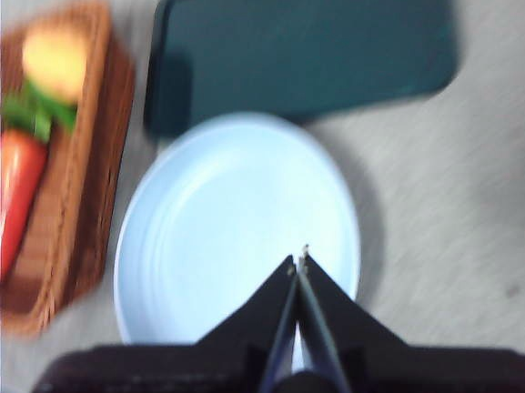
* **the carrot @ (23,153) camera distance:** 38.2 centimetres
* **the carrot @ (23,153) left/right of gripper:** left
* **the wicker basket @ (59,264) left-right relation to gripper:** left
* **forward distance from the fingertips along the gripper's axis to the plate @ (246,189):** 18.6 centimetres
* **jaw tips to the wicker basket forward along the tool axis:** 15.6 centimetres
* **left or right from the jaws to the plate:** left
